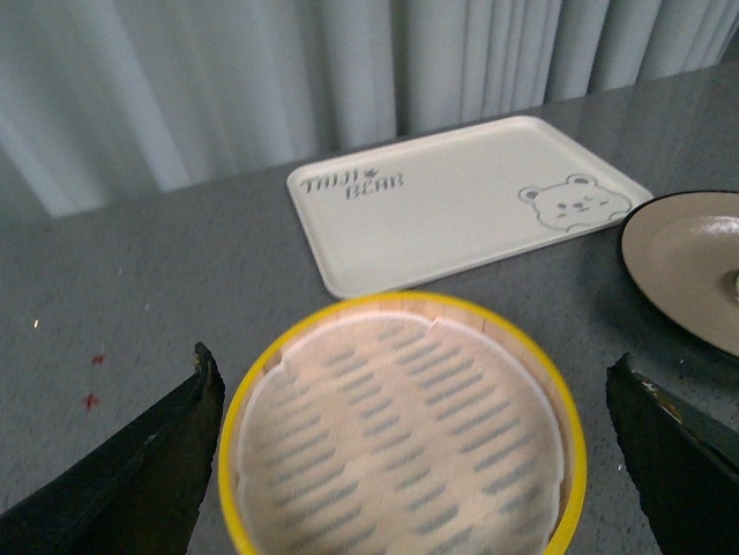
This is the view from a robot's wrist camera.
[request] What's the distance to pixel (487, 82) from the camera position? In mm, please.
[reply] I'd say 680 mm.
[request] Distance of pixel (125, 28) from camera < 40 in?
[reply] Yes.
